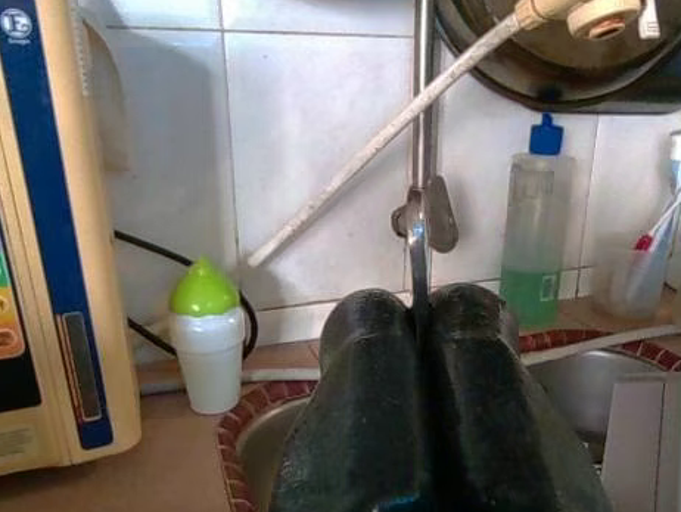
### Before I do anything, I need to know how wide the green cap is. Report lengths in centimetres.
About 3.7 cm

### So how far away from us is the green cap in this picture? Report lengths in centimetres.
About 41.6 cm

